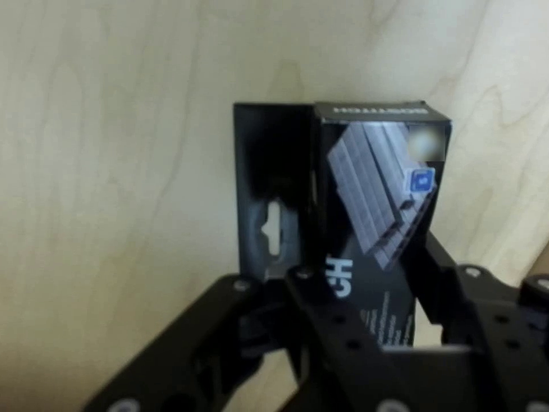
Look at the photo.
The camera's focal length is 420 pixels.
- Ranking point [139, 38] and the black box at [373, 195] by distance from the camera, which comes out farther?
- point [139, 38]
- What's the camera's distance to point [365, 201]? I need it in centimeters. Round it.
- 13 cm
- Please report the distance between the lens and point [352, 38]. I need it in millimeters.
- 153 mm
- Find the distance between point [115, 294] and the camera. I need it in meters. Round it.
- 0.20 m
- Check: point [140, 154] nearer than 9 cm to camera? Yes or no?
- no
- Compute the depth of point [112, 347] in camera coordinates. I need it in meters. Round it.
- 0.22 m
